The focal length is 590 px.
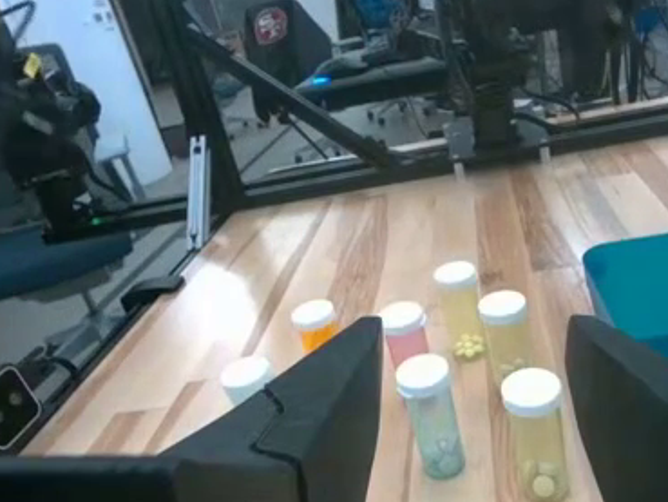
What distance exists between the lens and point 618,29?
1.739 feet

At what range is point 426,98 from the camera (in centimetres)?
126.3

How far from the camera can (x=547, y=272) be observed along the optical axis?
0.460 meters

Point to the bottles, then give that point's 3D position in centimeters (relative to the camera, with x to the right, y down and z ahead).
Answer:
(435, 423), at (5.0, 8.3, 28.5)

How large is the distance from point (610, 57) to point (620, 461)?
0.569 m

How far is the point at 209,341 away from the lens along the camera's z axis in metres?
0.503

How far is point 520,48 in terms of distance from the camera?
64.9 centimetres

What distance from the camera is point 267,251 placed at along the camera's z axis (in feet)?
2.166

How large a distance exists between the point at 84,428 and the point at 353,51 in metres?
1.282

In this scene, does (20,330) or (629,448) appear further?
(20,330)

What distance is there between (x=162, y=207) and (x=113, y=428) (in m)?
0.464

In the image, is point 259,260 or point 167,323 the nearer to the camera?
point 167,323

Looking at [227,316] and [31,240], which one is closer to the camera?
[227,316]

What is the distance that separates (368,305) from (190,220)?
326 mm

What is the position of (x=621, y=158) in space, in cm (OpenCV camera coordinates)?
(33.7, -10.8, 65.1)

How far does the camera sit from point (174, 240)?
2.514 feet

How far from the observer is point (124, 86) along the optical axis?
3566mm

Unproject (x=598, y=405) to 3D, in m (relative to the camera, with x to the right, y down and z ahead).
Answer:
(0.041, 0.024, 0.087)
